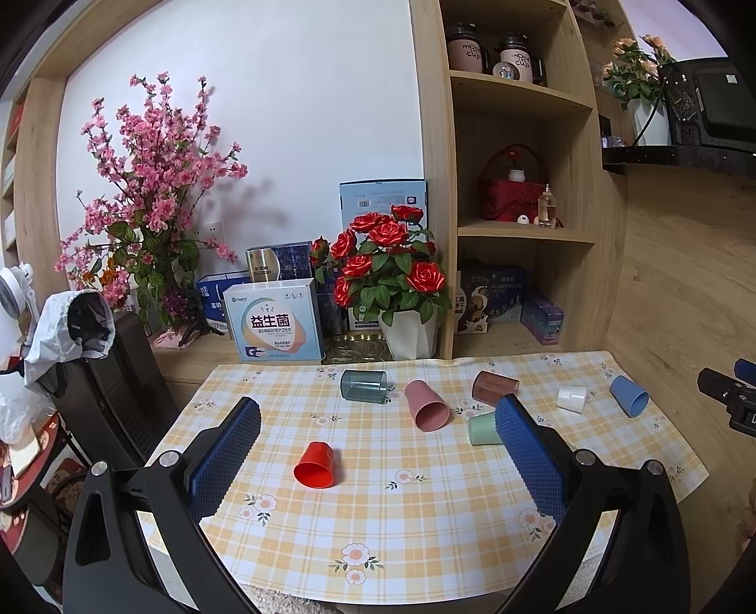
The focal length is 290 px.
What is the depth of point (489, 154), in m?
0.813
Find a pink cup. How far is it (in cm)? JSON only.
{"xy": [424, 416], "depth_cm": 56.6}
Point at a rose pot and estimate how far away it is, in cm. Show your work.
Position in the image: (410, 339)
Edges: (385, 337), (436, 332)
Apparent span = √((436 - 385)² + (337 - 332)²) = 51 px
Real span ≈ 13.4 cm
Distance = focal length × real span / apparent span = 290 × 13.4 / 51 = 76.2 cm
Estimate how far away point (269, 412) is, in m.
0.606
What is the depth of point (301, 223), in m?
0.979
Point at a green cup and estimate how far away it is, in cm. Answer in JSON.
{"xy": [481, 427], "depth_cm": 46.9}
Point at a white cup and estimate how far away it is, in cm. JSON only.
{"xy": [571, 397], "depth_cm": 50.9}
